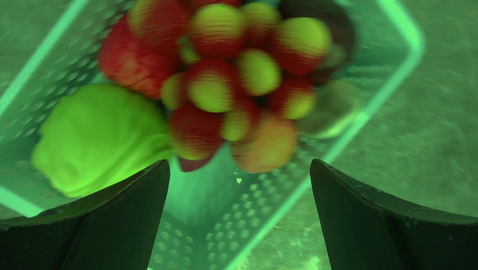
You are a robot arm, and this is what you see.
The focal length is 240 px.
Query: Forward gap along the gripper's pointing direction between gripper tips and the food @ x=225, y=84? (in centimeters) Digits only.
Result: 4.5
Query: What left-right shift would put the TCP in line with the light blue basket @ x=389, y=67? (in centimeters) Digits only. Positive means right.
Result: +12.9
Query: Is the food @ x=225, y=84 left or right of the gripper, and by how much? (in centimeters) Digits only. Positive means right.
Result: -0.9
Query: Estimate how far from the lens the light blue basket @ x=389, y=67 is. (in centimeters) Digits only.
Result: 20.9
